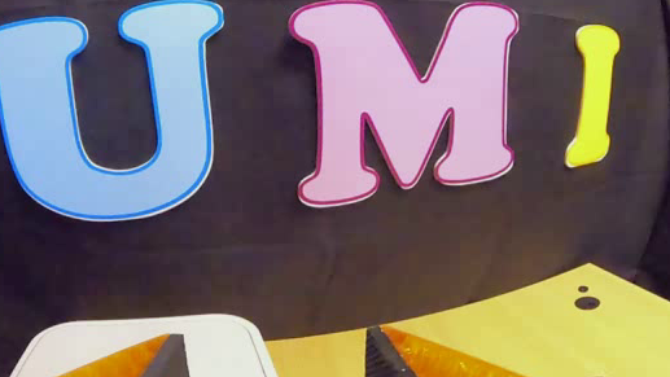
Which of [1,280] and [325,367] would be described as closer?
[1,280]

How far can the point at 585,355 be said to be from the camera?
59.2 cm

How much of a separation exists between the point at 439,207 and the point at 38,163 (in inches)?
23.40

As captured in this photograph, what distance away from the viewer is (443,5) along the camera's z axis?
523 millimetres

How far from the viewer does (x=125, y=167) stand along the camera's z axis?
0.481 meters

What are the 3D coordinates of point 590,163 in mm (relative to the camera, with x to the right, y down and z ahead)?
(523, -34, 732)

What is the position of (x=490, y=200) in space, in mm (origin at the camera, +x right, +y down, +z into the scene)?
(267, 29, 679)

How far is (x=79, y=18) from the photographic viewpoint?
39.6 centimetres

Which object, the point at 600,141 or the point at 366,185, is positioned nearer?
the point at 366,185

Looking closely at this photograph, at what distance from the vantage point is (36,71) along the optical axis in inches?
15.68

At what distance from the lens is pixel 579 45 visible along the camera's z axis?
0.619m

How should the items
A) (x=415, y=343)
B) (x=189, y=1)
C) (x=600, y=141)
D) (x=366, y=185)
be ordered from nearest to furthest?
(x=415, y=343) → (x=189, y=1) → (x=366, y=185) → (x=600, y=141)

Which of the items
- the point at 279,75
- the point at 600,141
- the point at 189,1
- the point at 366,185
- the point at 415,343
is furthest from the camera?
the point at 600,141

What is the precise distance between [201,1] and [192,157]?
8.92 inches

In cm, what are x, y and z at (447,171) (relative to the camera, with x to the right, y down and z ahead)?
(17.3, -2.5, 61.8)

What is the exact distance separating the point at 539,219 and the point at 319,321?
46.1 cm

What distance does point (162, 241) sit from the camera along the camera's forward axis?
0.540 meters

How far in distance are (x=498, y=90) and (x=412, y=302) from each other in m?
0.438

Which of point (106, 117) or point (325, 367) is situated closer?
point (106, 117)

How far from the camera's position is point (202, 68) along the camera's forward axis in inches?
18.55

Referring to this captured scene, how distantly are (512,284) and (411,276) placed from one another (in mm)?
268

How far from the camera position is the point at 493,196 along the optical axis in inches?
26.67

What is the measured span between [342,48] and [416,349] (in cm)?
45.6
